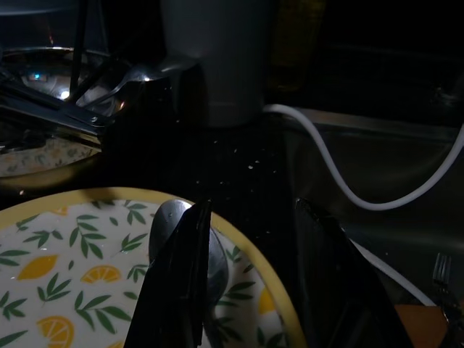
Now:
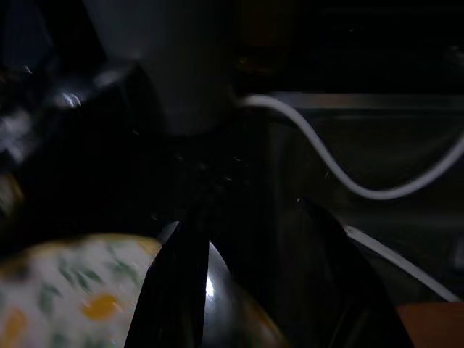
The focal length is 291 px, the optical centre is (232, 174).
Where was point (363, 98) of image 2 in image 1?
[365, 120]
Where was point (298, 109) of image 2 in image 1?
[312, 121]
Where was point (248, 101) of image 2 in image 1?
[273, 108]
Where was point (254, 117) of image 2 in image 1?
[276, 121]
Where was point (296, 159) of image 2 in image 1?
[306, 164]
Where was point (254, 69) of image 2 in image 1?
[276, 86]
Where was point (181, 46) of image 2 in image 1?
[235, 52]
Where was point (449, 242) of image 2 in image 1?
[430, 257]
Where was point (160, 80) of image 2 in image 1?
[212, 77]
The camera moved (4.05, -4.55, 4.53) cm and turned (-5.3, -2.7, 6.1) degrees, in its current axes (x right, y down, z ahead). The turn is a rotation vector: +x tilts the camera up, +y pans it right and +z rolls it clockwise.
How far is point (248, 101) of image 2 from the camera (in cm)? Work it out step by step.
In image 1: (273, 108)
Lens distortion: small
With the camera's turn undone = (273, 108) rotated by (5.3, 2.7, -6.1) degrees = (279, 74)
Disparity in x = 279 - 248 = 31 px
Pixels from centre = 279 - 232 = 47 px
Depth = (focal length × move right - pixels from centre × move ahead) / disparity = (291 × 4.05 - 47 × 4.53) / 31 = (1178.55 - 212.91) / 31 = 965.64 / 31 = 31.1 cm
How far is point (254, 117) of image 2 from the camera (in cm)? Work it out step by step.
In image 1: (276, 121)
Lens distortion: small
With the camera's turn undone = (276, 121) rotated by (5.3, 2.7, -6.1) degrees = (284, 87)
Disparity in x = 284 - 254 = 30 px
Pixels from centre = 284 - 232 = 52 px
Depth = (focal length × move right - pixels from centre × move ahead) / disparity = (291 × 4.05 - 52 × 4.53) / 30 = (1178.55 - 235.56) / 30 = 942.99 / 30 = 31.4 cm
